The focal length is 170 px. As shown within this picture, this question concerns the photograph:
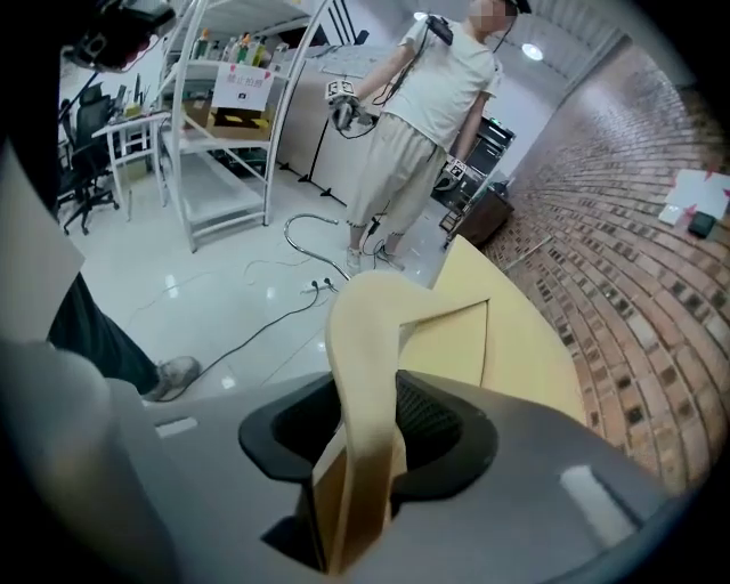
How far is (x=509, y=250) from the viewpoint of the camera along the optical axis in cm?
137.6

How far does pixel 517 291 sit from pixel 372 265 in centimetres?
112.0

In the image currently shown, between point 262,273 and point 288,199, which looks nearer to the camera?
point 262,273

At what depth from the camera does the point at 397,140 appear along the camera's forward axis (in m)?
0.635

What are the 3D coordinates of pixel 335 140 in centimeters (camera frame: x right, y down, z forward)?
(-34.6, -170.5, 161.2)

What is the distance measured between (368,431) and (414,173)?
1.026 meters

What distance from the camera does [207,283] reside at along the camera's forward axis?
2.539 ft

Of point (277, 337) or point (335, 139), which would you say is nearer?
point (277, 337)

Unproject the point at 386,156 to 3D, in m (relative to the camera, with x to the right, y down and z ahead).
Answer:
(0.095, -0.623, 0.695)

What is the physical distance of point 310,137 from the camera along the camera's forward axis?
1.732 m

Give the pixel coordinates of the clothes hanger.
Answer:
(365, 331)

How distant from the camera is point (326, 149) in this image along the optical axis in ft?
5.675

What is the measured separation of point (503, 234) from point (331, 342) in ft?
8.189

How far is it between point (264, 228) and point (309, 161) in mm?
1399

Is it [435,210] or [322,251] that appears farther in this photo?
[435,210]

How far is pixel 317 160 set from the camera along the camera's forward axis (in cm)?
186.3

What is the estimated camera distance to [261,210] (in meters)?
1.187

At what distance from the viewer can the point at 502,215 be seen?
1.740 m
